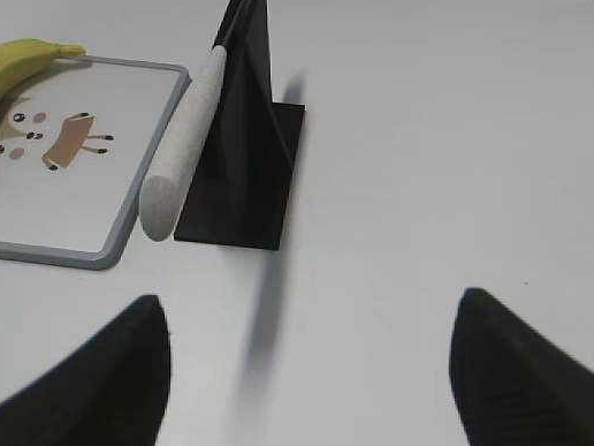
depth of the spot at pixel (x=60, y=304)
(in millimetres)

386 mm.

How much more depth does the spot at pixel (x=352, y=2) have than the spot at pixel (x=252, y=13)? (in millimetres)

215 mm.

Tell me how far into the scene the spot at pixel (x=52, y=35) sits, measured from the camera. (in millimetres)

562 mm.

Estimate the distance between the camera and the spot at pixel (x=302, y=4). (in millimetres)

595 mm.

How far is the spot at pixel (x=60, y=304) to the spot at pixel (x=275, y=350)? (in millimetres)

148 mm.

Find the distance between the spot at pixel (x=372, y=82) and the camera. (in millimetres)

520 mm.

